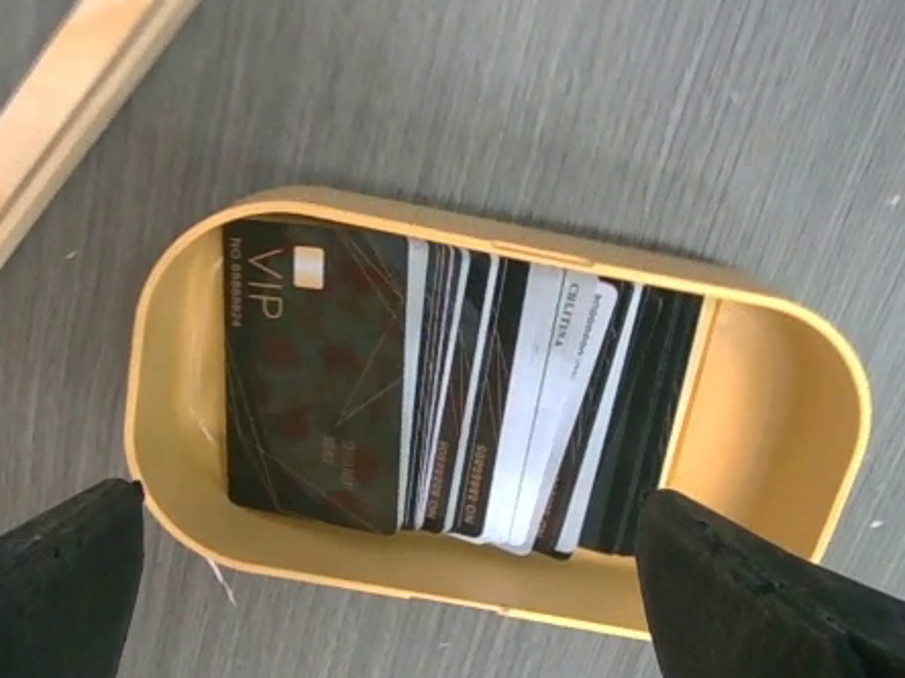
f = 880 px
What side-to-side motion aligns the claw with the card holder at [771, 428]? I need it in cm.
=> right: 11.3
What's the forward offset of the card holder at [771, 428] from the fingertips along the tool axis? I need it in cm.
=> 7.6
